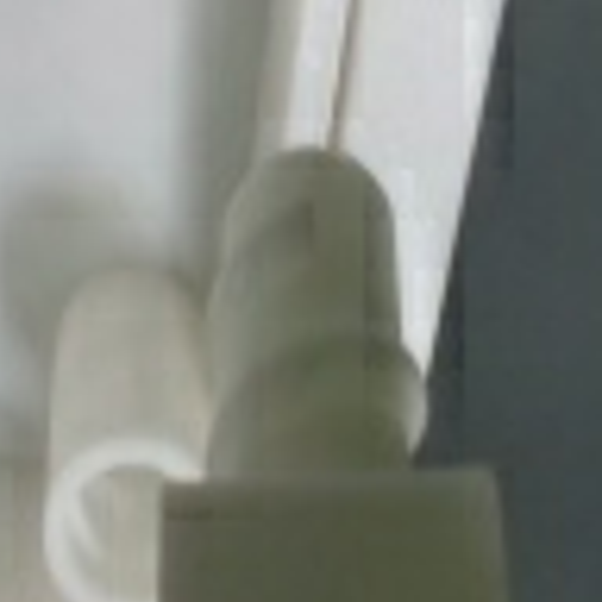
Operator: Which is the more distant of the surface at column 297, row 116 and the surface at column 72, row 272?
Robot: the surface at column 72, row 272
Operator: I'd like the distance from the camera to the surface at column 554, row 84.
Robot: 18.8cm
Operator: Let me know whether the surface at column 410, row 322 is farther from the camera than 8cm.
Robot: yes
Operator: How far does the surface at column 3, row 159 lie from the point of view of this shot?
Robot: 17.8cm
